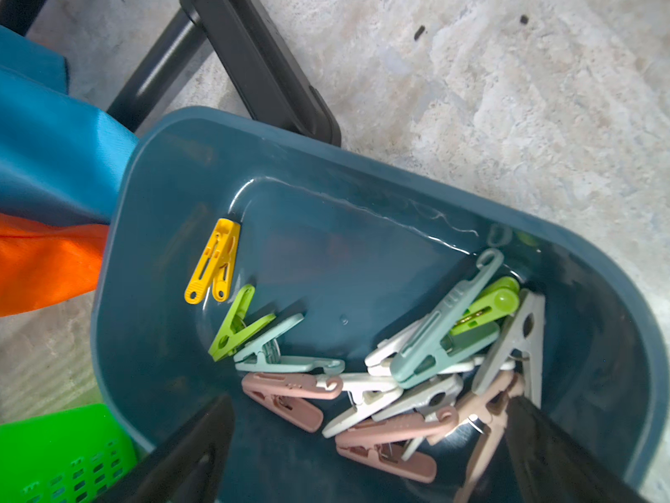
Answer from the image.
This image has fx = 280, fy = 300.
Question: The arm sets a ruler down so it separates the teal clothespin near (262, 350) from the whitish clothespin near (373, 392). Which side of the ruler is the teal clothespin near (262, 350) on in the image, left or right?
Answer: left

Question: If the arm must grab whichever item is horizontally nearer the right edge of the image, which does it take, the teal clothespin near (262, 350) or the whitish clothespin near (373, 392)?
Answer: the whitish clothespin

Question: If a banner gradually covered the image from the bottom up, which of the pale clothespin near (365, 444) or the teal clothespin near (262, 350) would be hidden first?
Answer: the pale clothespin

